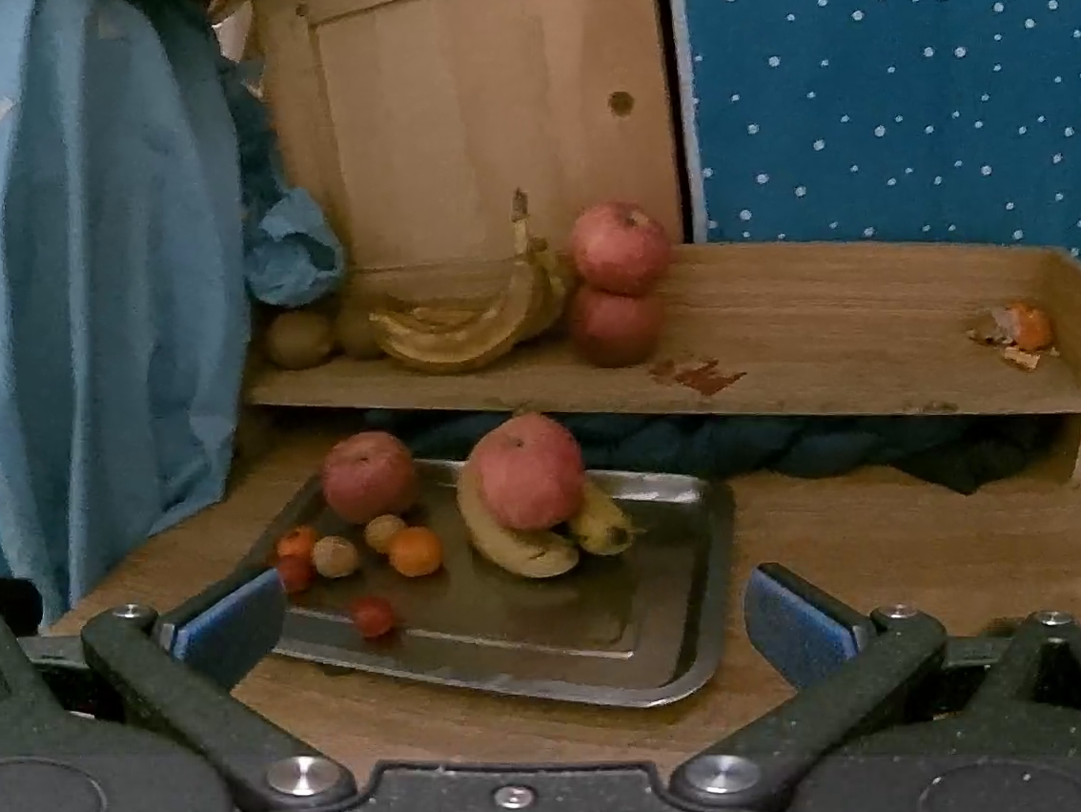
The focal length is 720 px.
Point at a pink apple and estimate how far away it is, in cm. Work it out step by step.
Position in the image: (530, 466)
Edges: (513, 418), (547, 528)
Size in pixels = √((547 − 513)² + (528 − 418)²) = 115 px
True size ≈ 6.8 cm
Distance from the camera = focal length × true size / size in pixels = 720 × 6.8 / 115 = 42.6 cm
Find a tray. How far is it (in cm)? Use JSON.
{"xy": [630, 630], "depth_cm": 37.2}
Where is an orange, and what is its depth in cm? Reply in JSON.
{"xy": [413, 548], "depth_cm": 43.2}
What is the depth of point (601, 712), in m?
0.323
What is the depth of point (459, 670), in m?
0.346
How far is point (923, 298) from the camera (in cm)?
47.4
